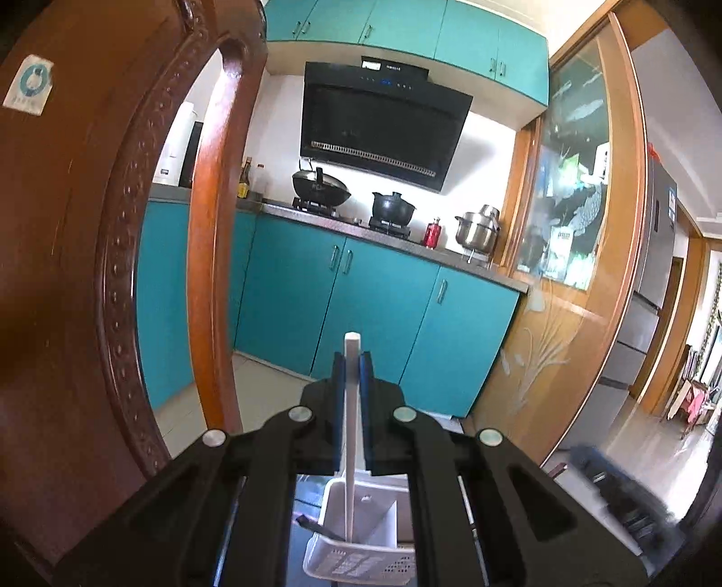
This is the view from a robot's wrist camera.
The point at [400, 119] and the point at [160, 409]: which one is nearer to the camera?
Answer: The point at [160, 409]
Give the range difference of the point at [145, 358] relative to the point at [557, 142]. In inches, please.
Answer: -11.8 inches
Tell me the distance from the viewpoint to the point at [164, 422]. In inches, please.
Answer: 28.7 inches
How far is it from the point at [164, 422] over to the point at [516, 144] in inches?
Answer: 92.7 inches
